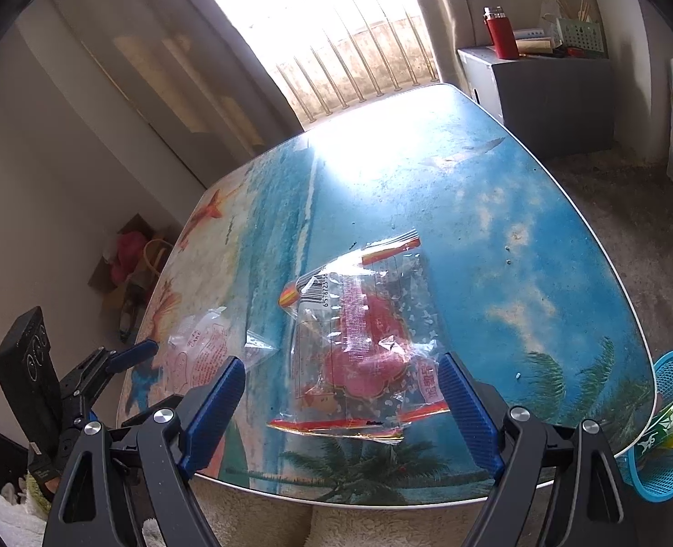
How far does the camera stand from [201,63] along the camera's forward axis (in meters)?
0.78

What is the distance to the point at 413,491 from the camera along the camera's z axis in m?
0.12

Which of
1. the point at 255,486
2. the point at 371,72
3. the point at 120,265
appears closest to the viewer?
the point at 255,486

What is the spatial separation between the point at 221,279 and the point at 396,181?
9.29 inches

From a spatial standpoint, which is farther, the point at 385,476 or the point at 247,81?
the point at 247,81

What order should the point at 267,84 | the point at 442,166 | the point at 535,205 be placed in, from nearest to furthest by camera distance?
the point at 535,205
the point at 442,166
the point at 267,84

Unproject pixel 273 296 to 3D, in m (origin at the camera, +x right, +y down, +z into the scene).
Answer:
(-0.060, 0.022, 0.264)

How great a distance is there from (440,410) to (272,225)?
0.28m

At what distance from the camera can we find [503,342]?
14.4 centimetres

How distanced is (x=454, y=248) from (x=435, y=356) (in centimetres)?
8.7

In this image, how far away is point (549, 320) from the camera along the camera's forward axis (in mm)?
135

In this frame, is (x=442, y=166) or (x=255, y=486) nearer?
(x=255, y=486)

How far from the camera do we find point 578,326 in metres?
0.12

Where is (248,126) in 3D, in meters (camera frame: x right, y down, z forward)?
(-0.380, -0.642, 1.059)

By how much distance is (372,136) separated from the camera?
373 millimetres

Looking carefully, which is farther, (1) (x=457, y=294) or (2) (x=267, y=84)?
(2) (x=267, y=84)

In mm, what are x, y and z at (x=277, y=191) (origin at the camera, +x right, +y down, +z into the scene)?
(-88, -123, 398)

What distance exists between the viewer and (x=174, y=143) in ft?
3.58

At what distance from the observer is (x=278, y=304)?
10.01 inches

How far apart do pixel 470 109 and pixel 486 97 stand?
27.41 inches

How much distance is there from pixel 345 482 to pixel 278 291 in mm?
179

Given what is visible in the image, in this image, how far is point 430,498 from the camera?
0.11 meters

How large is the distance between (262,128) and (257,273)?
0.99 m
